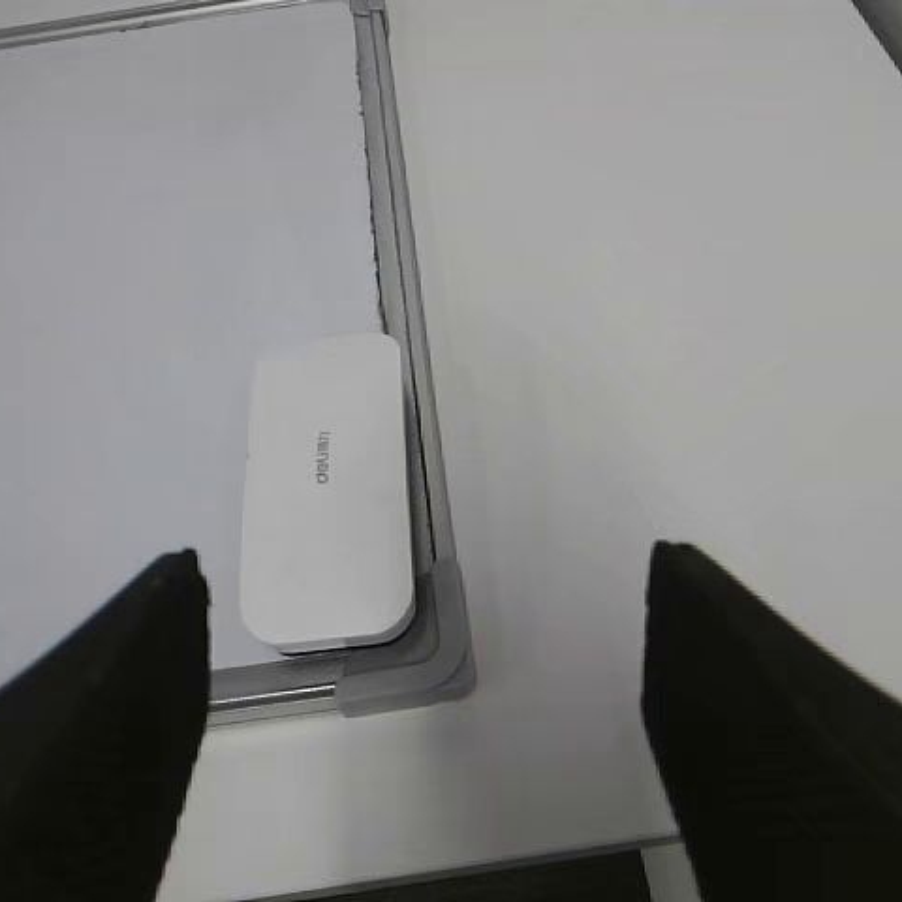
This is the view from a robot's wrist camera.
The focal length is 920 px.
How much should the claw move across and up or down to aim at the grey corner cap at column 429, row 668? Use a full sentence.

Aiming the tool tip at the grey corner cap at column 429, row 668 without moving forward requires 5 millimeters to the right and 135 millimeters down.

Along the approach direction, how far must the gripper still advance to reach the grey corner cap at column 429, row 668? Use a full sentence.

Ignoring sideways offset, the grey corner cap at column 429, row 668 is ahead of the fingertips along the approach axis by 152 millimeters.

